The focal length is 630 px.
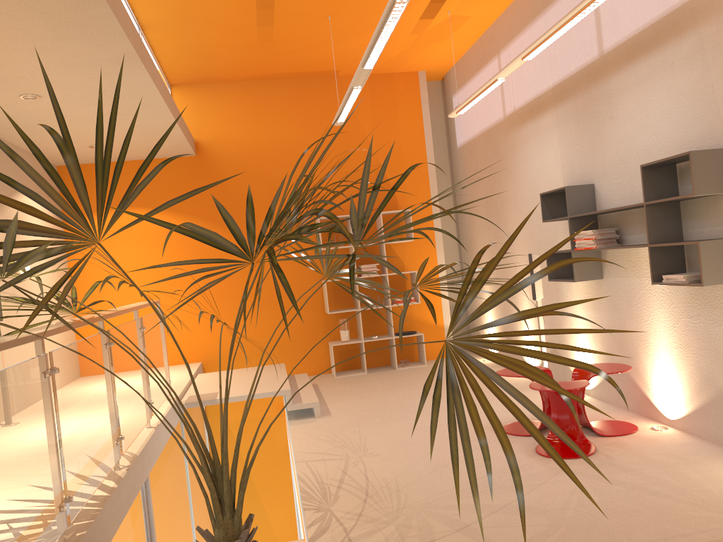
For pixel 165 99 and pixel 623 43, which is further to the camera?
pixel 165 99

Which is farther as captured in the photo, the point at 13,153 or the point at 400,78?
the point at 400,78

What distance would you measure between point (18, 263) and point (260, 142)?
6373 millimetres

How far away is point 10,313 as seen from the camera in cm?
580

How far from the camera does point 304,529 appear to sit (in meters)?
3.88

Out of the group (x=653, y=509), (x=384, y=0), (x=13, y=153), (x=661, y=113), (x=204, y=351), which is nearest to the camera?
(x=13, y=153)

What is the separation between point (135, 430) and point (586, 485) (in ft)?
9.14

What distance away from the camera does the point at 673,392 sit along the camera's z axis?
174 inches

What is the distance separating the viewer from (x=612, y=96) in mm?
4763

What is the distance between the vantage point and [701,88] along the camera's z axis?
3.83m

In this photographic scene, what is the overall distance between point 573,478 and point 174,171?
7.07 metres

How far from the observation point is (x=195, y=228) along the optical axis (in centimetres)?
169

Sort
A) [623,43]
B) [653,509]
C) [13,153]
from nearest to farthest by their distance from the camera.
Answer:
[13,153] < [653,509] < [623,43]

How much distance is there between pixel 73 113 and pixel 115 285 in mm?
2795

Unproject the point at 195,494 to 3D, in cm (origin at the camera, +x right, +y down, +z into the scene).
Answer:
(-171, 231, 646)

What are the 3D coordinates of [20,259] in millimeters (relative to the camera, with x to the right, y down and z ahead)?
(-995, -34, 1824)

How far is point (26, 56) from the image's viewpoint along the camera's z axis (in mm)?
4059

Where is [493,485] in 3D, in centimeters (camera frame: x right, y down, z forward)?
(78, 128, 373)

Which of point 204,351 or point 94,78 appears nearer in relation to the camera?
point 94,78

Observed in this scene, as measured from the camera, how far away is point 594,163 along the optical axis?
5.11 meters

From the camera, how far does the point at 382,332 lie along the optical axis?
8.26 meters

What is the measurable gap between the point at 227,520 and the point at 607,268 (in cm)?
367

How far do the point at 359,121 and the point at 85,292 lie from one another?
408 cm
